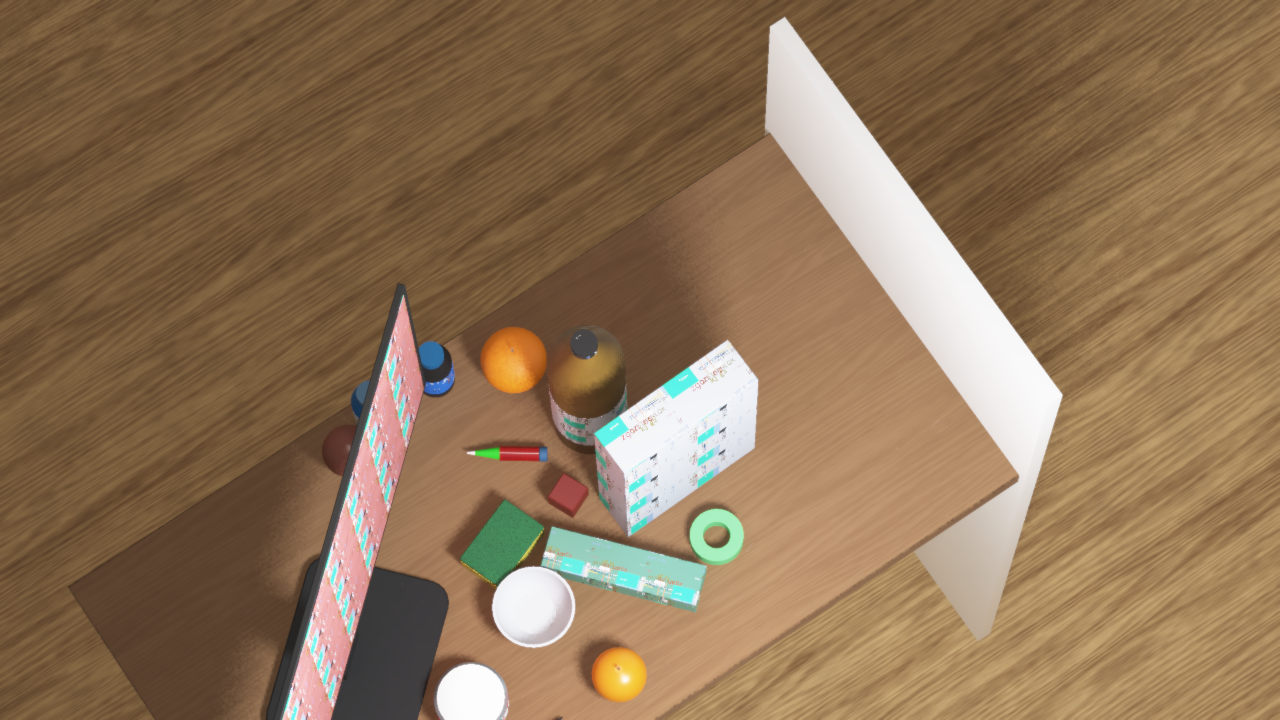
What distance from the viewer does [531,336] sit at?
5030 mm

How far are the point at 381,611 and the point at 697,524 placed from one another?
37.9cm

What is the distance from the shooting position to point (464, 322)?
598.5cm

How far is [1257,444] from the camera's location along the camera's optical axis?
5.92m

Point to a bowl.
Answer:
(533, 607)

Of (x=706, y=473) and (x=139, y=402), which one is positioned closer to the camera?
(x=706, y=473)

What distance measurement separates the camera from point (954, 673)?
5.84 metres

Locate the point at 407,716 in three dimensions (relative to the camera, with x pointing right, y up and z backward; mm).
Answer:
(-266, -409, -4955)

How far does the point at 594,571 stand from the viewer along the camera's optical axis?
497.2 cm

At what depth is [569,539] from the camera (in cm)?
498.3

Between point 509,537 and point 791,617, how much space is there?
0.34 meters

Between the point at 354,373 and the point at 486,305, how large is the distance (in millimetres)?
206

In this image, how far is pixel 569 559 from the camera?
4.98 meters

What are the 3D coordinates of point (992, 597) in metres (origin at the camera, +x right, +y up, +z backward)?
(0.457, -0.308, -5.607)

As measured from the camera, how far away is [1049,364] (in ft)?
19.55

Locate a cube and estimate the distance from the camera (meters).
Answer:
[568,495], 5.002 meters

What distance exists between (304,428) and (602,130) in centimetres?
59.5

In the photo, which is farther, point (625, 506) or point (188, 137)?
point (188, 137)
